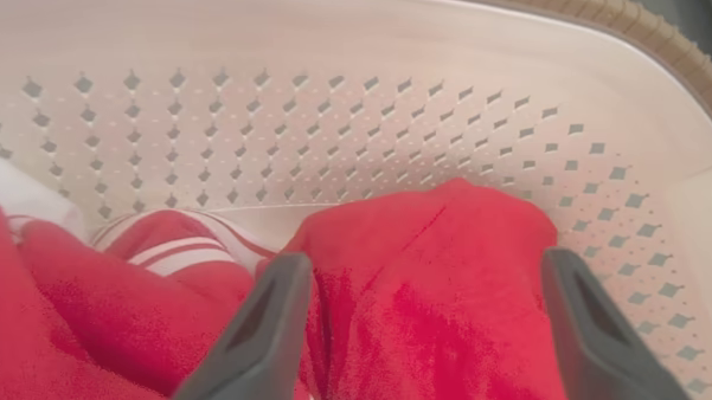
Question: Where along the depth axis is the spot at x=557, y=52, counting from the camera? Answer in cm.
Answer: 19.8 cm

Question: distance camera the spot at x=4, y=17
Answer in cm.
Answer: 16.1 cm

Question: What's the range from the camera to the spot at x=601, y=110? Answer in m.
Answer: 0.203 m

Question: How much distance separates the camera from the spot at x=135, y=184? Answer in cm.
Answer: 23.9 cm

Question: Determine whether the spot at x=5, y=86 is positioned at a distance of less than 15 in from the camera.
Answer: yep

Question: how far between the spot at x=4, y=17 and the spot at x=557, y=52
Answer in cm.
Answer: 16.5 cm

